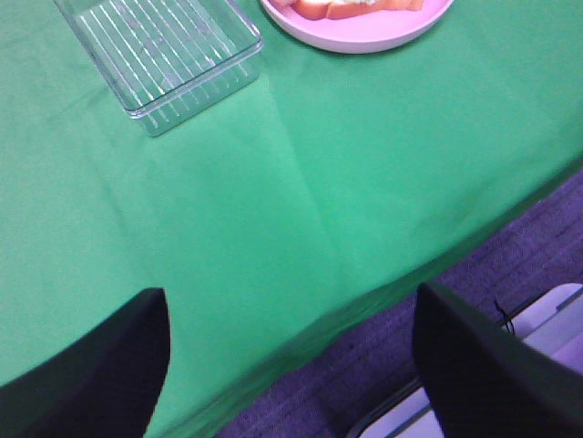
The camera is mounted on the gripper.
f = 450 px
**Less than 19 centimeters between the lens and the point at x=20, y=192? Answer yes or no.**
No.

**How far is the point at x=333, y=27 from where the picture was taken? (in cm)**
Its depth is about 45.3 centimeters.

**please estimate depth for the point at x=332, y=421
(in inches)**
Roughly 32.8 inches.

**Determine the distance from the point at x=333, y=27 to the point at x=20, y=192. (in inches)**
Around 12.9 inches, point to point.

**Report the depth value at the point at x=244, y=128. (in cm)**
Maybe 41.6 centimeters.

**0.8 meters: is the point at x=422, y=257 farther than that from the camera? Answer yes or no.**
No.

